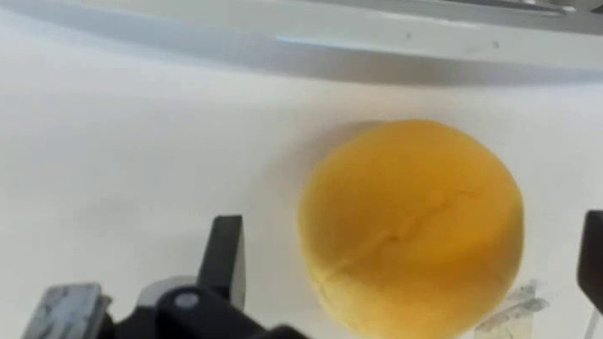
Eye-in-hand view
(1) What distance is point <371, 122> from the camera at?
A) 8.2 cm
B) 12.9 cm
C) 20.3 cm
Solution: C
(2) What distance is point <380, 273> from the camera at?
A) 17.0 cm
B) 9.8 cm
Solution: A
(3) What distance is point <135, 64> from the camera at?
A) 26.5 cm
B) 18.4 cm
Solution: B
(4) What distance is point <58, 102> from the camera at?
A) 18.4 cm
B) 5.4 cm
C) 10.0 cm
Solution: A
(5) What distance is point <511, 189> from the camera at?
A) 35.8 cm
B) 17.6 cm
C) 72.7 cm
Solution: B
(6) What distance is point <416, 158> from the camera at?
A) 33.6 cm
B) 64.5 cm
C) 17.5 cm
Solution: C
